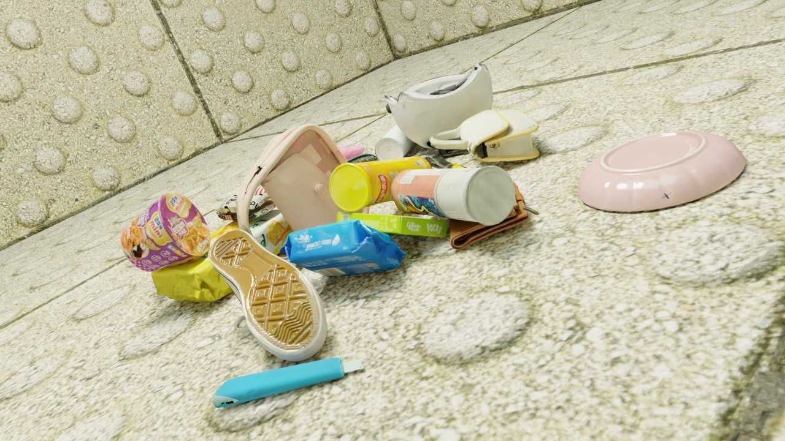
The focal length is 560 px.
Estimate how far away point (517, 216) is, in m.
0.754
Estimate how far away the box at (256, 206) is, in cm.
101.0
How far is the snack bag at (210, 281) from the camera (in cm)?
96.3
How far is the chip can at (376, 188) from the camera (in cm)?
90.2
